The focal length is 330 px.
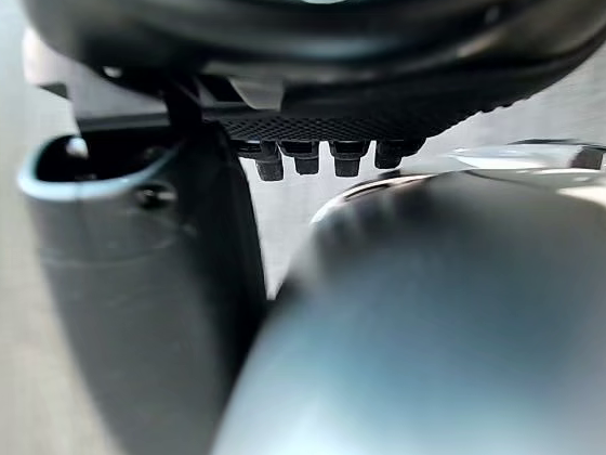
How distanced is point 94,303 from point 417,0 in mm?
62

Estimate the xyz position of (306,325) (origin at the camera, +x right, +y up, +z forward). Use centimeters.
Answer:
(0.1, -1.9, 6.3)

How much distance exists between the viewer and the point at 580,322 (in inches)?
2.23

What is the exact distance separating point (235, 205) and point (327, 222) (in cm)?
3.5

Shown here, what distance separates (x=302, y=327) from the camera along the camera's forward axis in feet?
0.207

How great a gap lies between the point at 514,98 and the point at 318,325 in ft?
0.188

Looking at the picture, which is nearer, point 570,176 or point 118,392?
point 118,392

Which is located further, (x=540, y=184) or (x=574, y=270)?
(x=540, y=184)

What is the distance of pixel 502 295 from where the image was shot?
0.208ft

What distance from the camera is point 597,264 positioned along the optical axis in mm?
71

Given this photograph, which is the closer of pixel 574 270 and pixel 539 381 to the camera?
pixel 539 381

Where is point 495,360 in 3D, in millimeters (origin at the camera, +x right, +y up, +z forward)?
(32, -22, 52)

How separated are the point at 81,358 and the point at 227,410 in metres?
0.026

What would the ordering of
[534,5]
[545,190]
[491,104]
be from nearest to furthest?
1. [534,5]
2. [491,104]
3. [545,190]

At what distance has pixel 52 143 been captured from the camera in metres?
0.055

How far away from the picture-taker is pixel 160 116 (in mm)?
53

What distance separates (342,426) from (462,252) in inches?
1.88

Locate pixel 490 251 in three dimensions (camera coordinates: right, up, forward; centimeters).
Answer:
(4.4, -0.6, 7.5)

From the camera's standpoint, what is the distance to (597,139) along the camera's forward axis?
20.45 inches

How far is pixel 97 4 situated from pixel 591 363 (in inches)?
3.54

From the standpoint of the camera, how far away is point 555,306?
2.38 inches

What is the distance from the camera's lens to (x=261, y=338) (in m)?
0.065

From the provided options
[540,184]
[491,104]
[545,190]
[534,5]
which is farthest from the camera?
[540,184]
